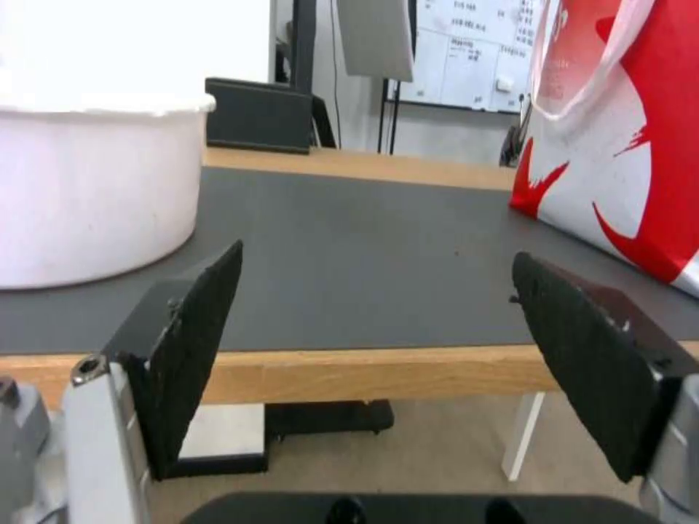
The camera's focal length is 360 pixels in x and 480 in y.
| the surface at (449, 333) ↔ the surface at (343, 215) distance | 0.206 metres |
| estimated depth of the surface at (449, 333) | 0.258 metres |
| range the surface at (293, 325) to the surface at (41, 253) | 0.164 metres |
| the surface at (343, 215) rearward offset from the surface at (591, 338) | 0.340 metres |
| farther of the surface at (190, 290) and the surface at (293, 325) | the surface at (293, 325) |
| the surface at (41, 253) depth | 0.222 metres |
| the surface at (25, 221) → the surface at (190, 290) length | 0.194 metres |
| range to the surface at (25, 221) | 0.211 metres |
